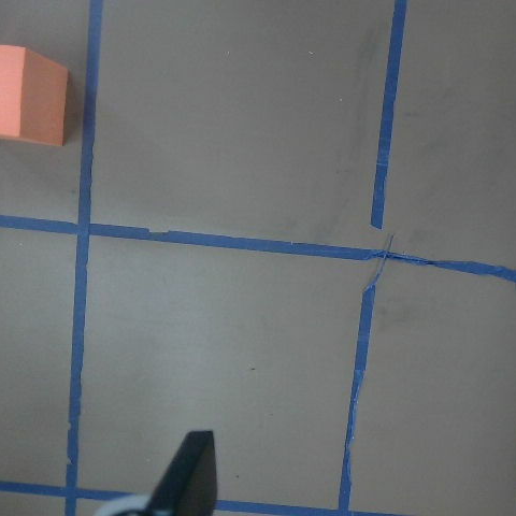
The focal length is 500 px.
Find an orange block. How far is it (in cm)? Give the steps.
Pixel: (22, 83)
Edge pixels: (18, 139), (25, 49)
Size in the image = sqrt((25 - 18)^2 + (139 - 49)^2) = 90 px
True size: about 6.3 cm
Distance = focal length * true size / size in the image = 500 * 6.3 / 90 = 35.0 cm
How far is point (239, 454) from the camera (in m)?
0.450
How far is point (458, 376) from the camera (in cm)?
44.4
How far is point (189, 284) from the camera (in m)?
0.428
